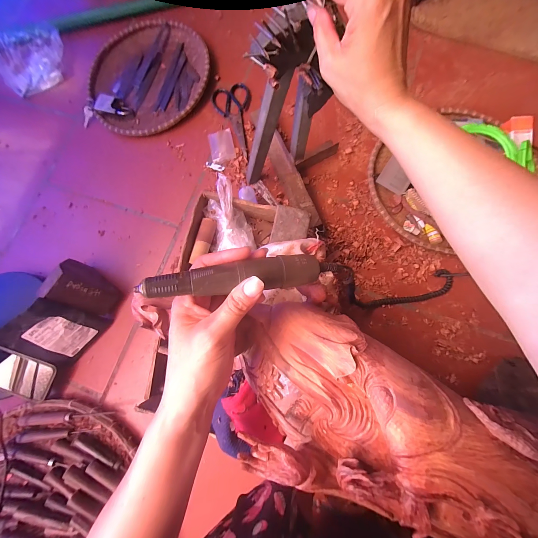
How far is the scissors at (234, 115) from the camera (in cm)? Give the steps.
Opposite edges: (211, 97), (247, 157)
Real span across the line of sight ≈ 18.0 cm
Span in pixels = √((247 − 211)² + (157 − 97)²) = 70 px
Focal length ≈ 240 px
Distance = focal length × real span / span in pixels = 240 × 18.0 / 70 = 61.7 cm
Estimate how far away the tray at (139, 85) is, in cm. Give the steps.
Opposite edges: (89, 77), (209, 77)
Real span across the line of sight ≈ 32.2 cm
Span in pixels = 209 − 89 = 120 px
Distance = focal length × real span / span in pixels = 240 × 32.2 / 120 = 64.4 cm
